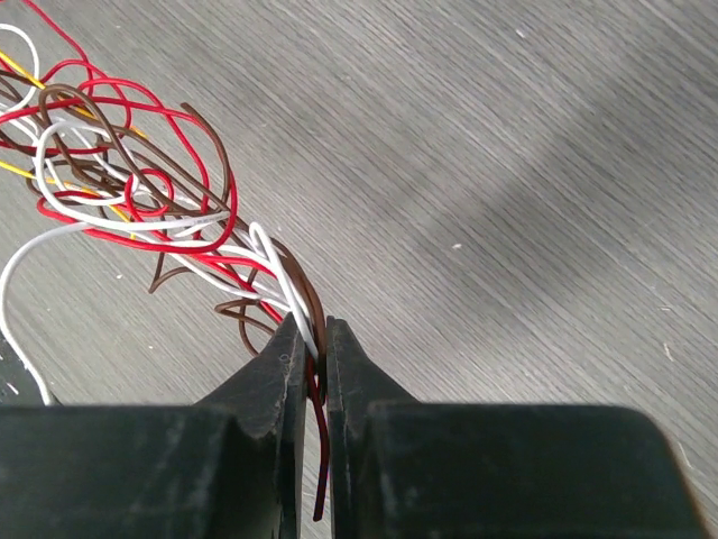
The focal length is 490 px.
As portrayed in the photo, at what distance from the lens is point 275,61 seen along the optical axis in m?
0.237

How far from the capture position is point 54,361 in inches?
13.45

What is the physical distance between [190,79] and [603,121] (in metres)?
0.200

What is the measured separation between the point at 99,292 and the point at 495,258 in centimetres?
25.1

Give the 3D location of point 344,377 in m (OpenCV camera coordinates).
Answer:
(-0.003, 0.021, 0.094)

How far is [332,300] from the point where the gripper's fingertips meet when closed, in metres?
0.106

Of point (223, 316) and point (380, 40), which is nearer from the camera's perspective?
point (380, 40)

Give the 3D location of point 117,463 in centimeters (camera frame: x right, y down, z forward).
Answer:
(-1.6, 1.3, 3.1)

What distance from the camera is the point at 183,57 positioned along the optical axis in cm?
25.2

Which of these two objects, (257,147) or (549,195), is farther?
(257,147)

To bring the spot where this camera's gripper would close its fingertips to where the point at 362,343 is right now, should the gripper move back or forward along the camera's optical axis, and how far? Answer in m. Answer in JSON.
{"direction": "forward", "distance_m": 0.106}

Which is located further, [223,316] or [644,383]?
[223,316]

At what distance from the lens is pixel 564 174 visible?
20.7 cm

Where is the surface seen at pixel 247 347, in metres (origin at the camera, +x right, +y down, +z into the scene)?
(-0.066, 0.046, 0.280)

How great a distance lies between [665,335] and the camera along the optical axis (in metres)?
0.208

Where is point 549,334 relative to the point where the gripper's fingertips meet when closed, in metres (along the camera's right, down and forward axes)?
(0.098, 0.012, 0.074)

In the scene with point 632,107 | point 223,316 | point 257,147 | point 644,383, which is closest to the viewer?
point 632,107

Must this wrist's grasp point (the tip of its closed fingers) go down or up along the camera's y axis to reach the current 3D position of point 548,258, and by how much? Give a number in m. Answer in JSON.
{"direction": "up", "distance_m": 0.022}

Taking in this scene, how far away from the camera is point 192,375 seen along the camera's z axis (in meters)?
0.299

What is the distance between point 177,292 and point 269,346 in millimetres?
199

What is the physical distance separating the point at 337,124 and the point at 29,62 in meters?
0.211

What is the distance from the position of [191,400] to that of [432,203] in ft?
0.650

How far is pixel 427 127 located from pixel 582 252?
86mm

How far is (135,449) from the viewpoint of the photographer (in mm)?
31

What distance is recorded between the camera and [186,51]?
0.251 meters

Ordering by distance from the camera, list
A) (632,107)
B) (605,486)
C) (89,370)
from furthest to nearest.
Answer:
(89,370) > (632,107) > (605,486)

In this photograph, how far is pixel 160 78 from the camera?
0.852 feet
